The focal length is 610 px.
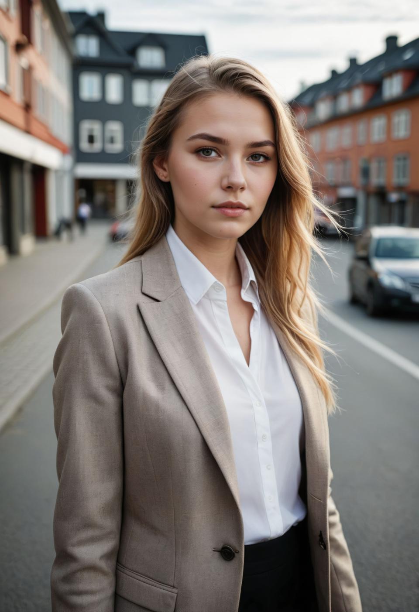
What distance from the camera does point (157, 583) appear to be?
161 centimetres

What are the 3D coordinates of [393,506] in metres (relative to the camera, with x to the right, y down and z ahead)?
(1.25, 1.36, 4.16)

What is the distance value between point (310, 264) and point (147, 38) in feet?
178

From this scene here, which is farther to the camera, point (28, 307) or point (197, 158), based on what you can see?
point (28, 307)

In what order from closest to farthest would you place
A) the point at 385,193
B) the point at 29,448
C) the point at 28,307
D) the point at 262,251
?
the point at 262,251 < the point at 29,448 < the point at 28,307 < the point at 385,193

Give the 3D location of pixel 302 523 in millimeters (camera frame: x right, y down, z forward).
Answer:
(291, 681, 1914)

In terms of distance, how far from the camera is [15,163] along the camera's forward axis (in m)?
21.8

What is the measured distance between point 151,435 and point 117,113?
52.9m

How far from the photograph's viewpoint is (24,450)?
5.18 m

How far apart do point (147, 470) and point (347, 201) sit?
185 feet

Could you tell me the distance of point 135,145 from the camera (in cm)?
265

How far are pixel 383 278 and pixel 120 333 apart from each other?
1035cm

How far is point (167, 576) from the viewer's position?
5.27ft

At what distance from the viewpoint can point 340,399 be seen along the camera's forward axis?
6621 mm

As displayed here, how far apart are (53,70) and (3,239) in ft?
53.2

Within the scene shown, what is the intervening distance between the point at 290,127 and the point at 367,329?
9.11 metres

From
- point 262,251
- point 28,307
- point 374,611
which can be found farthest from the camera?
point 28,307

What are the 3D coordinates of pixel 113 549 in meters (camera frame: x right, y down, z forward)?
(-0.25, 0.64, 1.61)

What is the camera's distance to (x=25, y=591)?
128 inches

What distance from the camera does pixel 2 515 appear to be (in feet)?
13.3

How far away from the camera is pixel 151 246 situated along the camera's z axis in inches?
76.5

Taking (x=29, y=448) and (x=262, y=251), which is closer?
(x=262, y=251)
